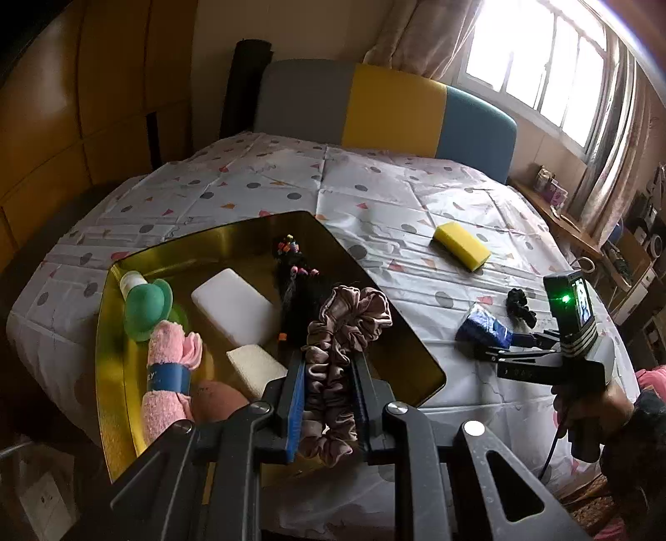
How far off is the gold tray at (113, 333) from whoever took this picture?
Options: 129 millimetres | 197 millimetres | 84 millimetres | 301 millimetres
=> 197 millimetres
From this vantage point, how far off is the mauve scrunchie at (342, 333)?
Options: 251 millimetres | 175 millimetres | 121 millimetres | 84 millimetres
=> 121 millimetres
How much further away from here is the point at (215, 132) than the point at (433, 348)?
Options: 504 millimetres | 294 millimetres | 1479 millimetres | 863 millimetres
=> 863 millimetres
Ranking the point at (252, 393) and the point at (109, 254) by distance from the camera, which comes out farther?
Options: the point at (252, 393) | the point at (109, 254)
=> the point at (109, 254)
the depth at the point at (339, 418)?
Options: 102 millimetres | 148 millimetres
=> 102 millimetres
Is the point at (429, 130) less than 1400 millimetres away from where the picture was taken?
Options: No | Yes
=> Yes
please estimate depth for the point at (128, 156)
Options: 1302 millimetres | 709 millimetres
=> 709 millimetres
